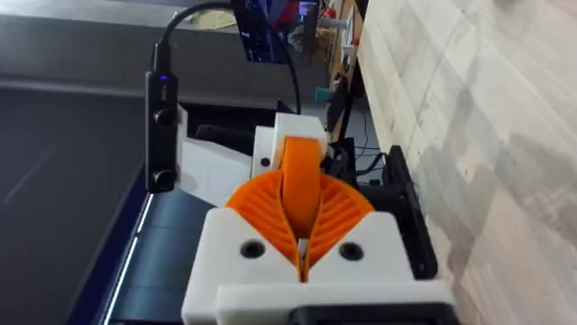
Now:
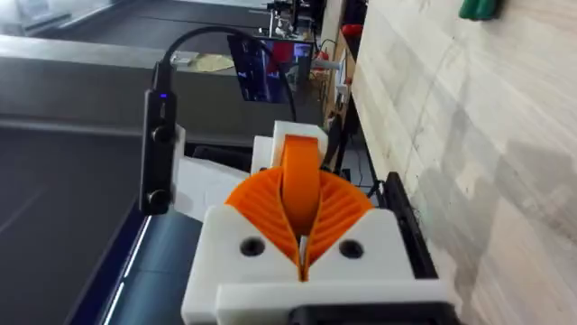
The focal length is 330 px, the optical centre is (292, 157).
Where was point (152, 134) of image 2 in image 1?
[155, 116]
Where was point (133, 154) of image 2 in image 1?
[139, 115]
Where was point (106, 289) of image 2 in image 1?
[121, 243]
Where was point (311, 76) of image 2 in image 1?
[317, 34]
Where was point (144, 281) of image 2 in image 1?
[157, 236]
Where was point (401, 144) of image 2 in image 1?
[405, 118]
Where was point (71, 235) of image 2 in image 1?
[84, 194]
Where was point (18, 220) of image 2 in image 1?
[32, 180]
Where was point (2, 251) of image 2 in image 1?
[20, 209]
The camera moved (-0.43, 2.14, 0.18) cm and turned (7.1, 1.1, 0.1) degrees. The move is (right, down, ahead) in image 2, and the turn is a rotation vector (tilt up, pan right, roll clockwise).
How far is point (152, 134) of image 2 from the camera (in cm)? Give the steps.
Same point in image 1: (155, 116)
Lens distortion: small
Without the rotation = (155, 116) rotated by (-7.1, -1.1, -0.1) degrees = (149, 157)
Parallax in y = 157 - 134 = 23 px
Pixels from centre = 157 - 157 = 0 px
Depth = (focal length × move down - pixels from centre × move ahead) / parallax = (330 × 2.14 - 0 × 0.18) / 23 = (706.2 - 0) / 23 = 706.2 / 23 = 30.7 cm
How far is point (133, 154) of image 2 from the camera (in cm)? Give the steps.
Same point in image 1: (139, 115)
Lens distortion: small
Without the rotation = (139, 115) rotated by (-7.1, -1.1, -0.1) degrees = (132, 156)
Parallax in y = 156 - 154 = 2 px, too small to triangulate
Depth ≈ 321.2 cm
